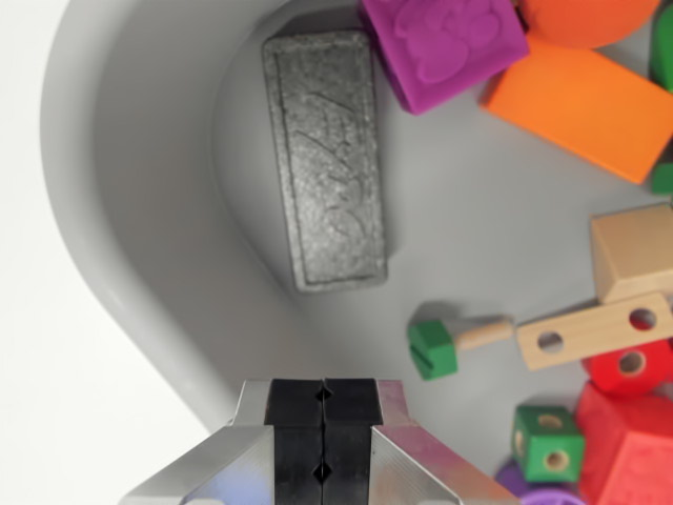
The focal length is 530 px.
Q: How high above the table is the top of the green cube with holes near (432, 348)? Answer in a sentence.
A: Measured up from the table, the highest point of the green cube with holes near (432, 348) is at 1.3 in.
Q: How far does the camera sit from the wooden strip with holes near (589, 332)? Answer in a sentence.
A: Looking through the camera, the wooden strip with holes near (589, 332) is about 12.0 in away.
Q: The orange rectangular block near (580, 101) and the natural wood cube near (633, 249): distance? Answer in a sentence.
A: The distance of the orange rectangular block near (580, 101) from the natural wood cube near (633, 249) is about 3.4 in.
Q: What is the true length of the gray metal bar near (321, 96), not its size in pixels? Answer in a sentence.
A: The estimated length of the gray metal bar near (321, 96) is 4.9 in.
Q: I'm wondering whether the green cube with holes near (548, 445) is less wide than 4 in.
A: yes
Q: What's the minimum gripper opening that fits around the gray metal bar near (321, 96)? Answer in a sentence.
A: The true width of the gray metal bar near (321, 96) is 1.9 in.
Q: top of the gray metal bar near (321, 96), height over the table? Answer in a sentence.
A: Measured up from the table, the highest point of the gray metal bar near (321, 96) is at 1.3 in.
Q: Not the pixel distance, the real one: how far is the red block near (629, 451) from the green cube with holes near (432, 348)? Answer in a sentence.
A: The actual distance between the red block near (629, 451) and the green cube with holes near (432, 348) is close to 4.6 in.
